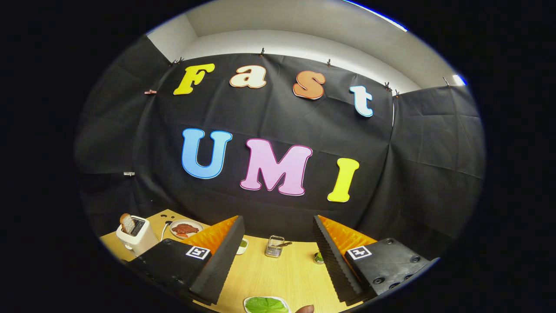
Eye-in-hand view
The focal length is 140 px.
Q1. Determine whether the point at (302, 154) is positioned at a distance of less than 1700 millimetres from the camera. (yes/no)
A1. yes

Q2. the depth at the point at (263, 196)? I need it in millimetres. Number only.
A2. 731

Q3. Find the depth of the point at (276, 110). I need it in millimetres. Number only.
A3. 740

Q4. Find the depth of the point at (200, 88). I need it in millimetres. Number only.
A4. 692

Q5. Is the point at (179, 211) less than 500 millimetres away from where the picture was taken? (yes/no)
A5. no

